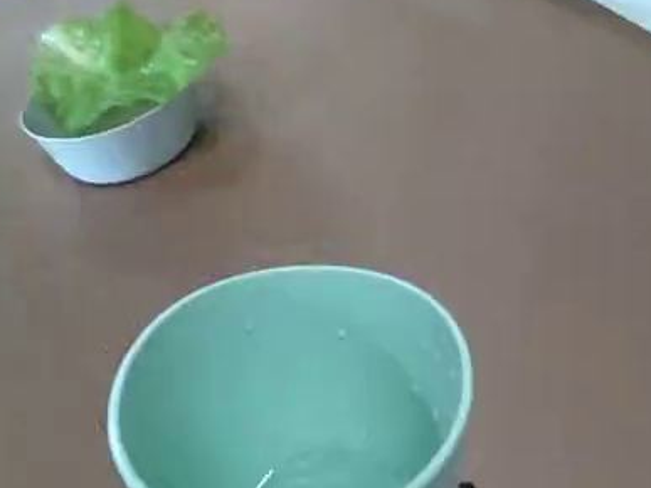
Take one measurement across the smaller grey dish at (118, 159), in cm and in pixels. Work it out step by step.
Physical size ≈ 9.9 cm
Opposite edges: (39, 145), (195, 131)
Size in pixels = sqrt((195 - 39)^2 + (145 - 131)^2) = 157 px
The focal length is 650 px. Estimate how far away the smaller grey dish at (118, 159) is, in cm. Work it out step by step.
Distance from the camera = focal length * physical size / size in pixels = 650 * 9.9 / 157 = 41.0 cm
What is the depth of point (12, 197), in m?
0.452
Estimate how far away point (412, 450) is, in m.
0.152
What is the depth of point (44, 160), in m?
0.479
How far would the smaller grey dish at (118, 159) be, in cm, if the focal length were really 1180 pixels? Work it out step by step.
Distance from the camera = focal length * physical size / size in pixels = 1180 * 9.9 / 157 = 74.4 cm
